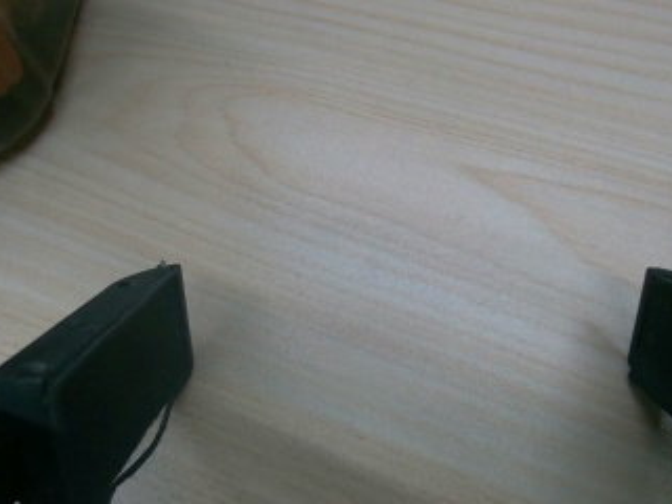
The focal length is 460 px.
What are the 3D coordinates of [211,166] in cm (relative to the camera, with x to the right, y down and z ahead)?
(-3.3, -2.3, 12.5)

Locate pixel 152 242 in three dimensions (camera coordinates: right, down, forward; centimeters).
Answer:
(-4.5, -0.2, 11.6)

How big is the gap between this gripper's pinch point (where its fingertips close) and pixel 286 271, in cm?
2.8

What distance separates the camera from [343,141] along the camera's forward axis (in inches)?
4.97

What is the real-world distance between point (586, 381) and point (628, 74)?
9.6cm

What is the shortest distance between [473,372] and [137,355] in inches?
2.56

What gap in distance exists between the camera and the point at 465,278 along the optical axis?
105mm

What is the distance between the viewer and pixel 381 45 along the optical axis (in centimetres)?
14.3

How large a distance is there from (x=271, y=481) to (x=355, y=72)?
0.112 m

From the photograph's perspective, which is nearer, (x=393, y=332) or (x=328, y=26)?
(x=393, y=332)

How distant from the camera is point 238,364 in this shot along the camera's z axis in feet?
0.330

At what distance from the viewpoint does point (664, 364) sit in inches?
2.91

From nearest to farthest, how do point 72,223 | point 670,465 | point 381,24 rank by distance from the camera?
point 670,465 < point 72,223 < point 381,24

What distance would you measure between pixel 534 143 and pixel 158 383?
10.8 cm

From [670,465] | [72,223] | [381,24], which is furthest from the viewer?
[381,24]

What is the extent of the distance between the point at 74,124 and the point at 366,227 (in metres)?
0.091

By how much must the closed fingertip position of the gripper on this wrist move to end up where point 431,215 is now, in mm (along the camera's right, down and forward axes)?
(8, -16, 2)

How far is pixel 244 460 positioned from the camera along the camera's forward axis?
9.2 centimetres

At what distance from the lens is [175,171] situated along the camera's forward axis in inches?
4.94

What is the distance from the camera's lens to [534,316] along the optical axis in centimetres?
10.0

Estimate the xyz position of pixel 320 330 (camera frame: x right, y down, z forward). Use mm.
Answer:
(-3, 18, 102)

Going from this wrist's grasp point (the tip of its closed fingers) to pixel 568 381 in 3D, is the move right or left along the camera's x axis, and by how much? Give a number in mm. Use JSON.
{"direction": "right", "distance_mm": 33}

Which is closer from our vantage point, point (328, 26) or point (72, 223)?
point (72, 223)

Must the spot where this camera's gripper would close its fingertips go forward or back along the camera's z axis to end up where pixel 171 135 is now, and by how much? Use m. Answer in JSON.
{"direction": "forward", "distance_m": 0.020}

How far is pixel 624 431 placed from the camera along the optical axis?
3.46 inches

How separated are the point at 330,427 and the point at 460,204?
62mm
